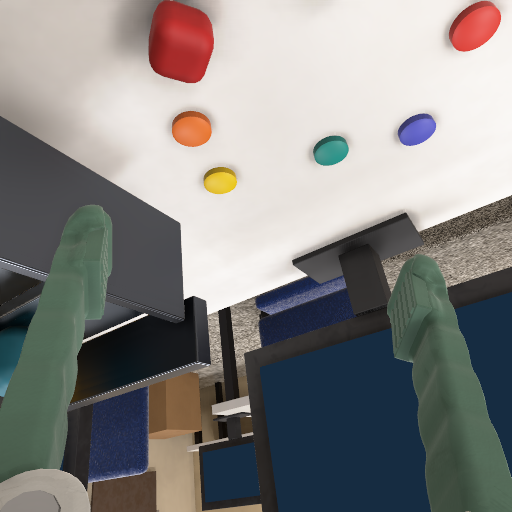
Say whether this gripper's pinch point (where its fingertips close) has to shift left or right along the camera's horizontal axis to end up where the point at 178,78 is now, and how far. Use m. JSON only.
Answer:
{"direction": "left", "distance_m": 0.067}

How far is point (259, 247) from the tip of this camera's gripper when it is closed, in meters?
0.523

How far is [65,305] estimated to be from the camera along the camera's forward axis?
0.112m

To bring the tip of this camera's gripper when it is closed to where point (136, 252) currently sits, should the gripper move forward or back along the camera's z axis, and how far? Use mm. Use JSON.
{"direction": "forward", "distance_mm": 110}

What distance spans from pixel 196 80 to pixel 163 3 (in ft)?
0.200

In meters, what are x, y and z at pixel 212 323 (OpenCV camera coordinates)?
(-0.338, 0.525, 3.081)

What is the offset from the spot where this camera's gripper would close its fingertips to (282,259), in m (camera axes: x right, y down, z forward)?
(0.050, 0.004, 0.572)

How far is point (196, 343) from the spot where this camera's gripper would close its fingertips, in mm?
144

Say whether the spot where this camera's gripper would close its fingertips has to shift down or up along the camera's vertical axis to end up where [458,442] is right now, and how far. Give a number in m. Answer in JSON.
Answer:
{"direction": "down", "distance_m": 0.041}

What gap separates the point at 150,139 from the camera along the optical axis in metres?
0.457

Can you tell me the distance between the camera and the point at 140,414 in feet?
4.792

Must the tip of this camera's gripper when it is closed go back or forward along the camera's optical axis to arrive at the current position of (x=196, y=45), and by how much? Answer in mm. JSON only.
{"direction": "forward", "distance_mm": 140}

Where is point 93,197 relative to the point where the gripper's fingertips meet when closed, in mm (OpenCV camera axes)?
(-112, -43, 94)

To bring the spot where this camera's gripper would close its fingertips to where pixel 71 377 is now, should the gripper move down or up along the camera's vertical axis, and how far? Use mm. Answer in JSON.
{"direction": "down", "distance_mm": 29}

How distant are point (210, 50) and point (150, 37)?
0.169 feet

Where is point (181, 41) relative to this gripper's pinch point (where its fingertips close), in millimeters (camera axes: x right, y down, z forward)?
(-59, -172, 136)

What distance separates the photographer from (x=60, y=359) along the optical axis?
0.096 metres

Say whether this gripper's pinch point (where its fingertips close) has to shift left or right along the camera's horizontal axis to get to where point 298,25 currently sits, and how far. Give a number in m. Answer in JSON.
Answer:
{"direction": "right", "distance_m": 0.039}

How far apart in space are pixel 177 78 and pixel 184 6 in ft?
0.179

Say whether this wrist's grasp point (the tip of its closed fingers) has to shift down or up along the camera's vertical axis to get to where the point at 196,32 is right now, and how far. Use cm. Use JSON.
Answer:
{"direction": "up", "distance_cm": 18.0}
